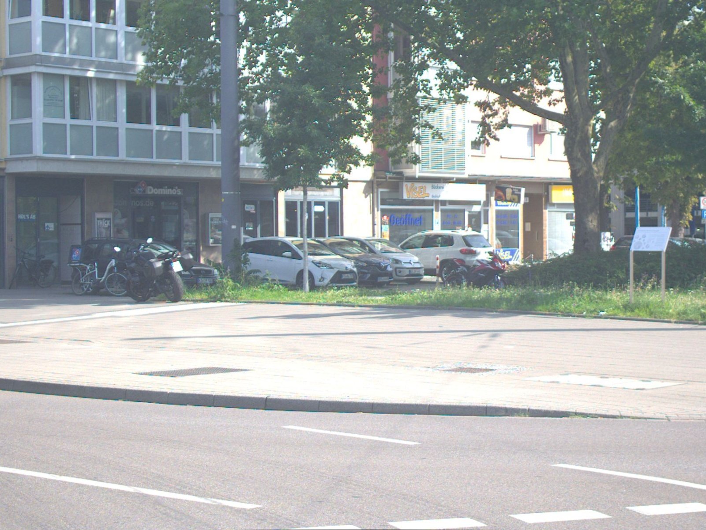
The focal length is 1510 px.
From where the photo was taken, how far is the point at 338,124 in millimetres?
29854

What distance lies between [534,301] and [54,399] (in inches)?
491

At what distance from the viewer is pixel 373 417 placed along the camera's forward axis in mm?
11121

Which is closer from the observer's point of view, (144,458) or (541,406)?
(144,458)

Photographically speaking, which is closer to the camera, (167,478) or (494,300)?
(167,478)

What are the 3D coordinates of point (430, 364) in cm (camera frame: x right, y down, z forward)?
(77, 98, 1503)

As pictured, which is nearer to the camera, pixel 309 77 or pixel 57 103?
pixel 309 77

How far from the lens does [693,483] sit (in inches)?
320

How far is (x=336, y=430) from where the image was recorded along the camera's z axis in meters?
10.3

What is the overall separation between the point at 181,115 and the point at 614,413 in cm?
3351

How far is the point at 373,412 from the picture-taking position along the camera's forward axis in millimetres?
11396

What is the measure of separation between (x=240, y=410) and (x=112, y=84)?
104 ft

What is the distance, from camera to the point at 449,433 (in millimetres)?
10179

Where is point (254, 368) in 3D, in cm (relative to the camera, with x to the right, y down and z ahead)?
(-92, 96, 1415)

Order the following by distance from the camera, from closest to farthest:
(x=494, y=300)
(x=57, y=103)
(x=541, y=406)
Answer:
(x=541, y=406) → (x=494, y=300) → (x=57, y=103)

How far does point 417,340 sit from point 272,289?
912 cm

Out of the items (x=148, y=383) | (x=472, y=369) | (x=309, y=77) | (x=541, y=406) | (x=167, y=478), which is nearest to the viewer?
(x=167, y=478)

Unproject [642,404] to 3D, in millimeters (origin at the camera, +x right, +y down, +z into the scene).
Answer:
(2349, 1121, 12253)

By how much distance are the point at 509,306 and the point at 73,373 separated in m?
9.57

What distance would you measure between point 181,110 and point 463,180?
15.1 meters

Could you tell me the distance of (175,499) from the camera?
7497mm

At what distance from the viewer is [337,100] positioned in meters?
30.4

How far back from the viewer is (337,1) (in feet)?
111
